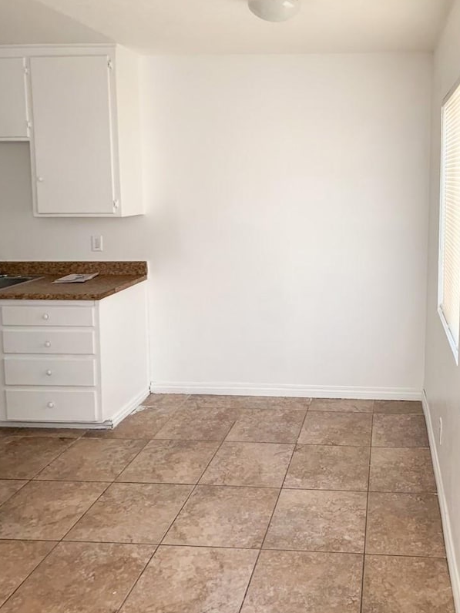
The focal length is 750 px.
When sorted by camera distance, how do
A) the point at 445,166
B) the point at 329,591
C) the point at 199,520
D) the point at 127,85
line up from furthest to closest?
the point at 127,85 > the point at 445,166 > the point at 199,520 > the point at 329,591

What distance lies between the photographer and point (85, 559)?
2922mm

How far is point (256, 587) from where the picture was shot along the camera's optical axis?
2686 millimetres

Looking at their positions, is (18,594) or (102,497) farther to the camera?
(102,497)

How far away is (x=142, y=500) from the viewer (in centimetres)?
347

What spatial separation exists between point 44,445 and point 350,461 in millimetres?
1724

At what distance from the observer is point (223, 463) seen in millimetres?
3925

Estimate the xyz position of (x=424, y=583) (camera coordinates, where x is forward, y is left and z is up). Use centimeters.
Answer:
(268, -70, -100)

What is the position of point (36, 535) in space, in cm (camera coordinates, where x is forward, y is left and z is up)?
(314, 82, -97)

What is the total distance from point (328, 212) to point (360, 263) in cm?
40

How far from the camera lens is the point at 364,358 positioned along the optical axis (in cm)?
503

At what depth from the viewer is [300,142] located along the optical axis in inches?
192

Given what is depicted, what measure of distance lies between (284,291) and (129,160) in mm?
1341

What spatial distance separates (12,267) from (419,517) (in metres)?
3.26

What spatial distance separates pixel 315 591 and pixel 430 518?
782 mm

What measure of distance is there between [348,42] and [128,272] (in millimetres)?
2056

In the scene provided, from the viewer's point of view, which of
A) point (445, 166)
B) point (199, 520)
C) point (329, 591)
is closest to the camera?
point (329, 591)

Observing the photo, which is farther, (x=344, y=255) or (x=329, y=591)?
(x=344, y=255)

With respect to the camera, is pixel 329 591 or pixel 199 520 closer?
pixel 329 591

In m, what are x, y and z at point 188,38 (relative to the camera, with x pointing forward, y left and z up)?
(4.31, 0.24, 1.55)

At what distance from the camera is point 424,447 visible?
4079mm

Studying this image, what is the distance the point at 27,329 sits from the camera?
4.39 meters

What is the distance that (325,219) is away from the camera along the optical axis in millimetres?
4914
